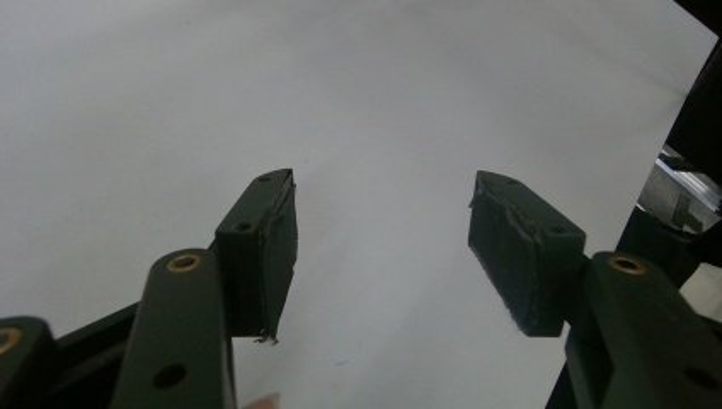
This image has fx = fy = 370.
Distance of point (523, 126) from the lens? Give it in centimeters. The depth is 26.2 cm.
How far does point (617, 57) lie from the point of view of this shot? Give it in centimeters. Maybe 35.9 cm.
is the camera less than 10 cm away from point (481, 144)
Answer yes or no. No.
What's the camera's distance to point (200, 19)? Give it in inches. Around 8.2 in.
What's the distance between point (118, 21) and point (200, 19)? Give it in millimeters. Best guess: 40 mm.
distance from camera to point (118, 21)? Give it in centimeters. Around 19.0 cm.
